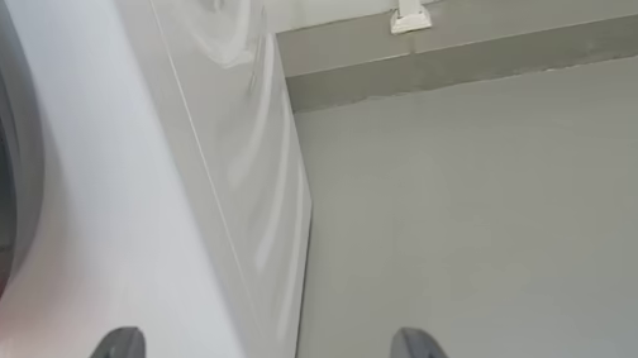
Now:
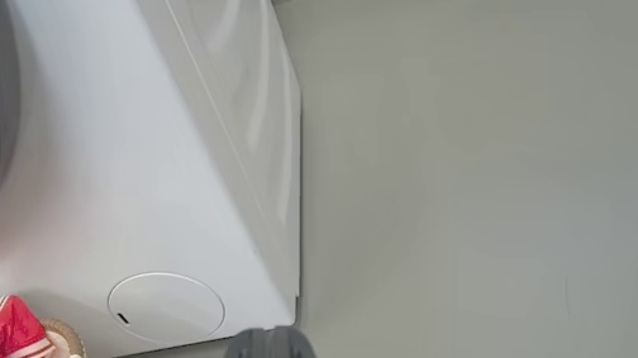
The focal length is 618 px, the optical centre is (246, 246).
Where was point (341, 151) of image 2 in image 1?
[345, 270]
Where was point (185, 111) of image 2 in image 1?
[199, 240]
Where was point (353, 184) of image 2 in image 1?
[354, 307]
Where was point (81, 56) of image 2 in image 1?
[106, 177]
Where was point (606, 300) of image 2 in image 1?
out of view
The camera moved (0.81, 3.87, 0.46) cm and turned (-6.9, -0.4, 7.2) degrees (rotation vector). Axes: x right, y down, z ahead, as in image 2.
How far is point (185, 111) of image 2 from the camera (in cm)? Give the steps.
In image 1: (199, 240)
Lens distortion: small
Corrected for the turn = (199, 240) rotated by (6.9, 0.4, -7.2) degrees = (198, 171)
Parallax in y = 171 - 111 = 60 px
Pixels from centre = 171 - 246 = -75 px
Depth = (focal length * move down - pixels from centre * move ahead) / parallax = (618 * 3.87 - (-75) * 0.46) / 60 = (2391.66 - (-34.5)) / 60 = 2426.16 / 60 = 40.4 cm
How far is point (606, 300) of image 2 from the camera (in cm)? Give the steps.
In image 1: out of view, so can't triangulate
Estimated depth: about 48.4 cm
